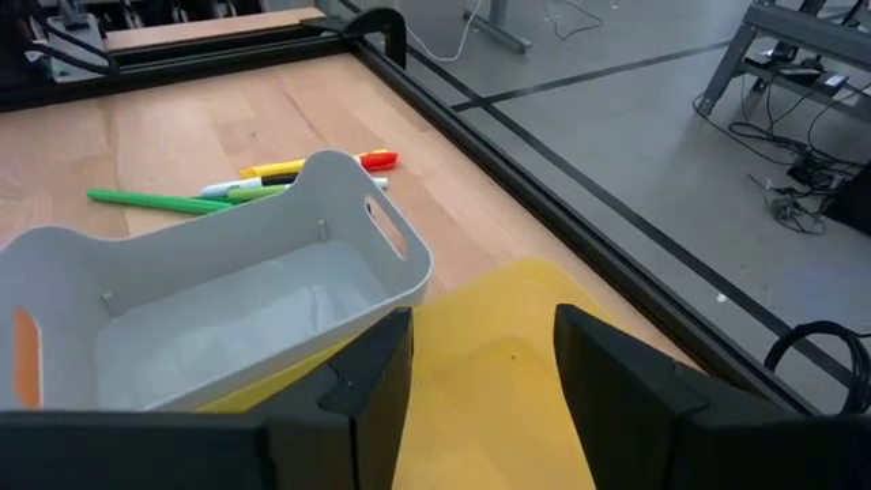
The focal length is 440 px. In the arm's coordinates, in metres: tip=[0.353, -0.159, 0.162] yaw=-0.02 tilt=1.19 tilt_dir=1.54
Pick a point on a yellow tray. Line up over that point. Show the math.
Yellow tray: at (487, 436)
Spot straight below the gripper: below the image
Gap right in the image ≈ 0.023 m
Gap up in the image ≈ 0.044 m
Image right, in the arm's axes = (cos(yaw), sin(yaw)) = (cos(-0.02), sin(-0.02)) = (1.000, -0.020)
Image up, in the arm's axes = (-sin(yaw), cos(yaw)) = (0.020, 1.000)
Move = gap right · image right + gap up · image up = 0.023 · (1.000, -0.020) + 0.044 · (0.020, 1.000) = (0.024, 0.044) m
New position = tip + move = (0.353, -0.159) + (0.024, 0.044) = (0.377, -0.115) m
Distance to move = √(0.024² + 0.044²) = 0.050 m
Already lined up (within 0.02 m)? 0.050 ≥ 0.02, so no
